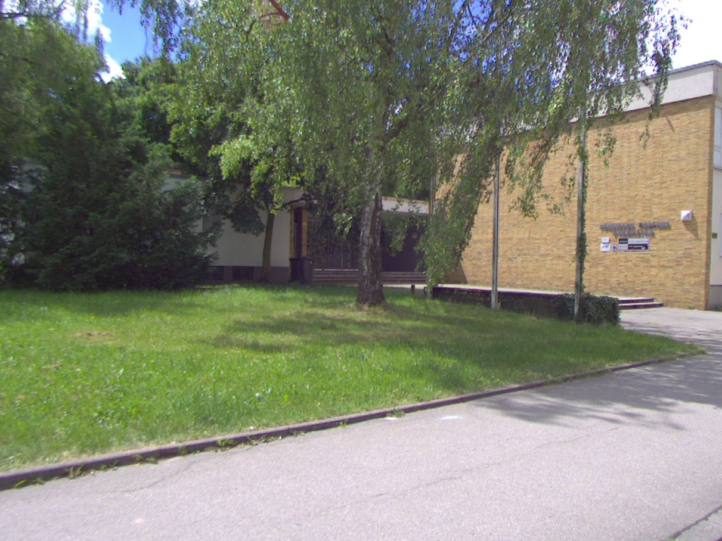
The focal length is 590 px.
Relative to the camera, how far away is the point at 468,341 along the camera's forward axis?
8742 mm

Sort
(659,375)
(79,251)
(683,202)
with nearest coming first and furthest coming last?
1. (659,375)
2. (79,251)
3. (683,202)

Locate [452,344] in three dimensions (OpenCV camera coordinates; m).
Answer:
(1.29, 1.01, 8.29)

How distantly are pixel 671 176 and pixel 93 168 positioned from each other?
62.2 feet

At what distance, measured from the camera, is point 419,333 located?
9823mm

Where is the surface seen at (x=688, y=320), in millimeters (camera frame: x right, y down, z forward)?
(8679, 1289, 15388)

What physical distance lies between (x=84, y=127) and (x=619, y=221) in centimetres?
1890

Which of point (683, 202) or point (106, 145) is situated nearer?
point (106, 145)

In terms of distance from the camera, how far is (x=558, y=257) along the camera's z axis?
2485 cm

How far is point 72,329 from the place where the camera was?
9054 millimetres

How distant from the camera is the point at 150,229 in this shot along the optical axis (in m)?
17.3

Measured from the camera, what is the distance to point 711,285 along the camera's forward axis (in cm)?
1996

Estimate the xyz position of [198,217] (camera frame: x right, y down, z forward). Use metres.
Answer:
(-5.42, -1.72, 20.05)

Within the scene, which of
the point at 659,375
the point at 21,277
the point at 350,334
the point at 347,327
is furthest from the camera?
the point at 21,277

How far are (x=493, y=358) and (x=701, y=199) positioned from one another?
644 inches

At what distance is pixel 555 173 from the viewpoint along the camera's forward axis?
81.8 ft

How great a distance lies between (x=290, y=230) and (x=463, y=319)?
47.2ft

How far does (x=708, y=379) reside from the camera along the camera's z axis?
7330 mm

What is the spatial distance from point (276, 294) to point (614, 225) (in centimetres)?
1382

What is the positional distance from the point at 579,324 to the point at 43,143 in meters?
15.4

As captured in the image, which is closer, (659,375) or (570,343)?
(659,375)

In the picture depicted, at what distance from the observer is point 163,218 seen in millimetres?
17377

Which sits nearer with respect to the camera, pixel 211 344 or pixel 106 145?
pixel 211 344
